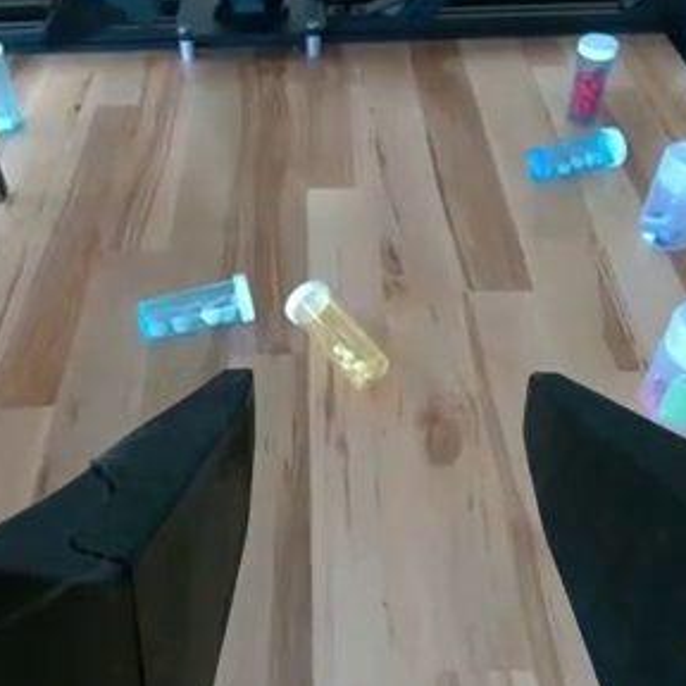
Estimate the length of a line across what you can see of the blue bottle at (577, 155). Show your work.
Physical span ~ 6.8 cm
Edge pixels: (530, 167), (625, 143)
Span in the image = sqrt((625 - 530)**2 + (167 - 143)**2) = 98 px
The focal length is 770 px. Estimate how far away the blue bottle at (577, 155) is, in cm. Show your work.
Distance = focal length * physical span / span in the image = 770 * 6.8 / 98 = 53.4 cm
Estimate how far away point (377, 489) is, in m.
0.36
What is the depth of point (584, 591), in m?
0.09
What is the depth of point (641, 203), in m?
0.51
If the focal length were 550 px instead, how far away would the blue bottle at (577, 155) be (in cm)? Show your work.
Distance = focal length * physical span / span in the image = 550 * 6.8 / 98 = 38.2 cm
